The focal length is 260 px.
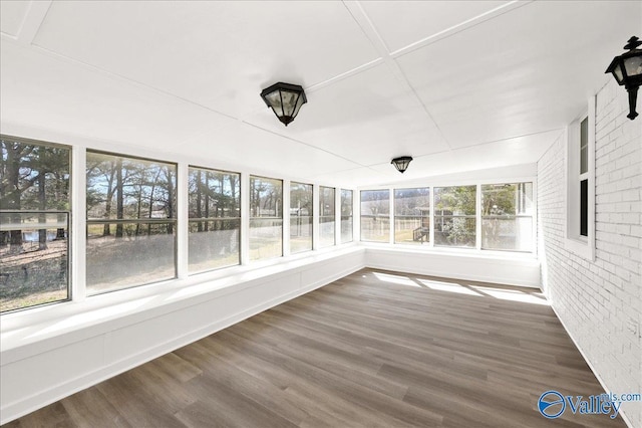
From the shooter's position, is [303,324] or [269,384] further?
[303,324]

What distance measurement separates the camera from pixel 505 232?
586 centimetres

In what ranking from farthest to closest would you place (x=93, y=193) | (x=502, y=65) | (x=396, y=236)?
(x=396, y=236) > (x=93, y=193) > (x=502, y=65)

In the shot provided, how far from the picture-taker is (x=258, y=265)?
14.9 ft

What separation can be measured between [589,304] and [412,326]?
5.89ft

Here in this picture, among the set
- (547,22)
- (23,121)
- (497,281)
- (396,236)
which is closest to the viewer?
(547,22)

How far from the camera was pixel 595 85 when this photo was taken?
2.13 meters

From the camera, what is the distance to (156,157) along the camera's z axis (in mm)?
3244

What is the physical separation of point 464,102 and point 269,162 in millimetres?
2780

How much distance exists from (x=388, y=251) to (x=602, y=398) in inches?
188

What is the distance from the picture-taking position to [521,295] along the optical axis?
4707 mm

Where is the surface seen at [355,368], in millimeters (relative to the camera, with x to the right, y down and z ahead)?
(340, 1514, 2547)

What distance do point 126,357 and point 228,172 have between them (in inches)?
106

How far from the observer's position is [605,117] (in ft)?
7.02

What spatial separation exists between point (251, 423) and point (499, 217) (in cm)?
626

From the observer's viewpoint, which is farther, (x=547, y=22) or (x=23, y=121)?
(x=23, y=121)

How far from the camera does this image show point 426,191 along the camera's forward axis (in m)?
6.74

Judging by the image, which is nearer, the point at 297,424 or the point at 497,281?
the point at 297,424

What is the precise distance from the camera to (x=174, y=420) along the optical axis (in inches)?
75.4

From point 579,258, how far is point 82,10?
438cm

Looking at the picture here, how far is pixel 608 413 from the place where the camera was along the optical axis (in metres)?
1.98

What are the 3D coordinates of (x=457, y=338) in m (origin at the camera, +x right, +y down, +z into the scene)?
(1.67, 1.51, 3.16)

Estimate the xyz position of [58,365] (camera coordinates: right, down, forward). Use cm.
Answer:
(-219, 126, 216)
